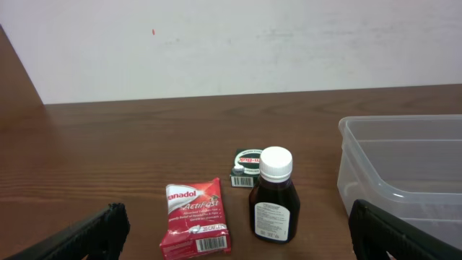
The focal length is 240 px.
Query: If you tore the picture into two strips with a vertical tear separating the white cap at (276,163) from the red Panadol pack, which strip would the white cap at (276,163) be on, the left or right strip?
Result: Right
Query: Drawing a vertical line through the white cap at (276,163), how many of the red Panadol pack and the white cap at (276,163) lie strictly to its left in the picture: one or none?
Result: One
